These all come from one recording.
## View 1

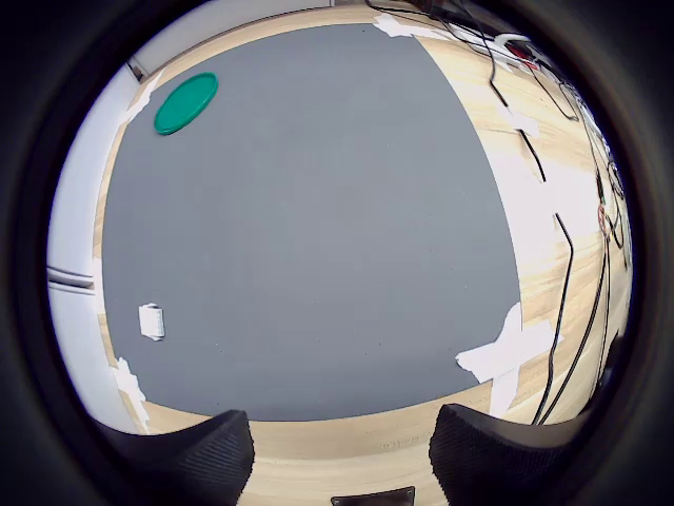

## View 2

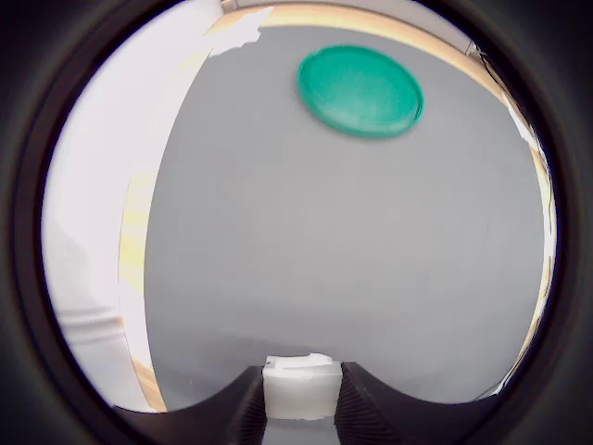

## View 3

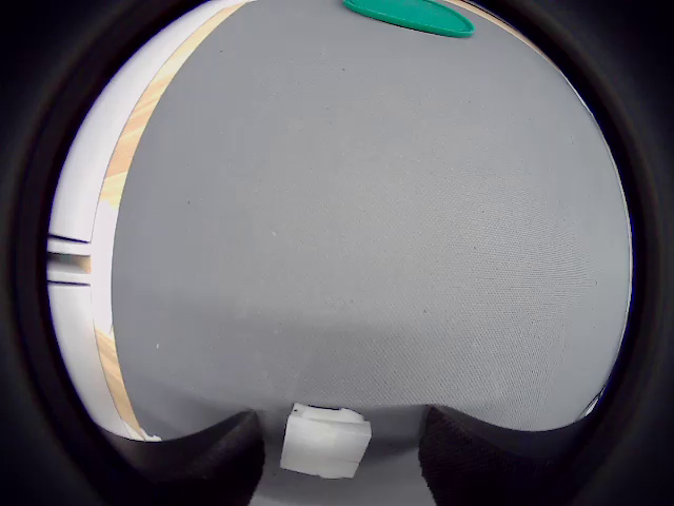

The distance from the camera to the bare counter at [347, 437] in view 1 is 18 cm.
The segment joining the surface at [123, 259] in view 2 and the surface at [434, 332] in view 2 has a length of 21 cm.
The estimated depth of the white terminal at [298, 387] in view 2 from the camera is 7 cm.
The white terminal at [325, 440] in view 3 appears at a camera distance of 7 cm.
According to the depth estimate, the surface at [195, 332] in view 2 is 13 cm from the camera.
